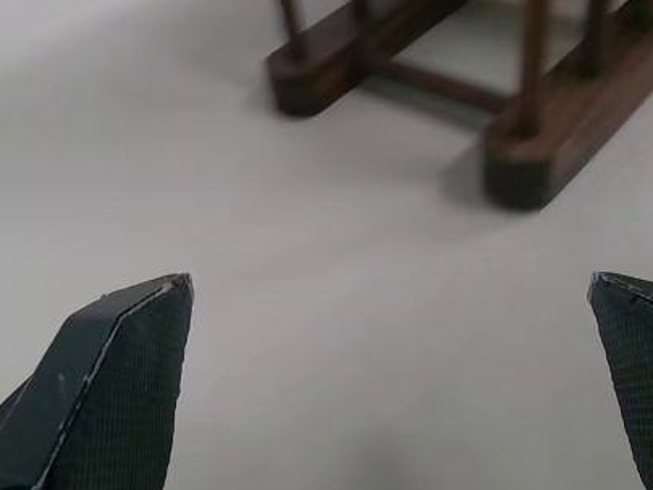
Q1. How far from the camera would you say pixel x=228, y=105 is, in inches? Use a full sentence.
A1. Looking through the camera, pixel x=228, y=105 is about 10 inches away.

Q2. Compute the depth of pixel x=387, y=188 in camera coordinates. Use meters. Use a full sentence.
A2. Seen from the camera, pixel x=387, y=188 lies at a depth of 0.21 meters.

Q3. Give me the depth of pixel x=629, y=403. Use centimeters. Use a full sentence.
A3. Pixel x=629, y=403 lies at roughly 9 centimeters from the camera.

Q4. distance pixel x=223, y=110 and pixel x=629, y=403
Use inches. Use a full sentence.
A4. Taking depth into account, pixel x=223, y=110 and pixel x=629, y=403 are 8 inches apart.

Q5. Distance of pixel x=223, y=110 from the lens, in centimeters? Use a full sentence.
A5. Pixel x=223, y=110 has a depth from the camera of 26 centimeters.

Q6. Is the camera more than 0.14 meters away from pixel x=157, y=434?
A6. no

